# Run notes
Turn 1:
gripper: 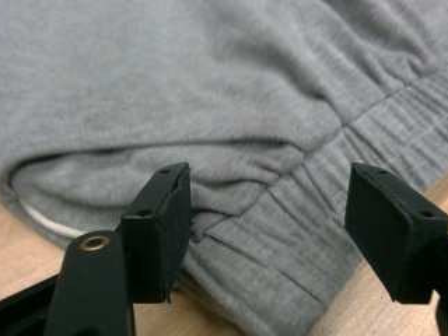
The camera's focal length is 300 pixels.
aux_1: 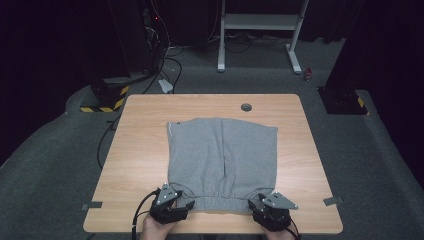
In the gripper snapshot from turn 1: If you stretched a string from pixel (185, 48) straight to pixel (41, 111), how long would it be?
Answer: 3 inches.
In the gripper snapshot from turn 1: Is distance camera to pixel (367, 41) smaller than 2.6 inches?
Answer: No.
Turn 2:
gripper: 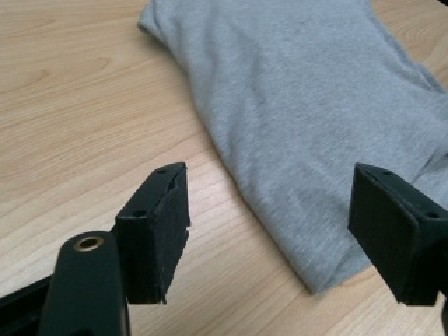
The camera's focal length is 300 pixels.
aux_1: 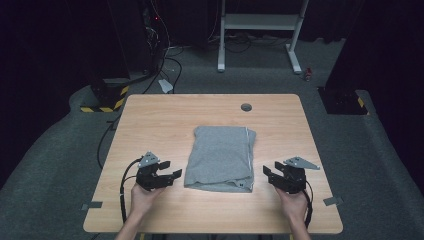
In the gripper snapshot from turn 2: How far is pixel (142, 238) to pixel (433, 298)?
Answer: 3 inches.
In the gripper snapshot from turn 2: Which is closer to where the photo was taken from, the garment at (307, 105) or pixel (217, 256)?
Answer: Pixel (217, 256).
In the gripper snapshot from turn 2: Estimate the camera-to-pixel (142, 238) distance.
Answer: 3 inches.
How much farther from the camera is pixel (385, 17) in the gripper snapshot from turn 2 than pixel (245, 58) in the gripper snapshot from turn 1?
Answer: 9 inches.
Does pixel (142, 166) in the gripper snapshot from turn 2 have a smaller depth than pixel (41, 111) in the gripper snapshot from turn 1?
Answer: No.
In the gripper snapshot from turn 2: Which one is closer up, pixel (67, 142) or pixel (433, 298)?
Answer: Pixel (433, 298).
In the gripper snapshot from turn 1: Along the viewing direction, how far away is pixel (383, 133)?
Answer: 5 inches.
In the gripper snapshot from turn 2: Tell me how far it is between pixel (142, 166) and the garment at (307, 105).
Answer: 5 inches.
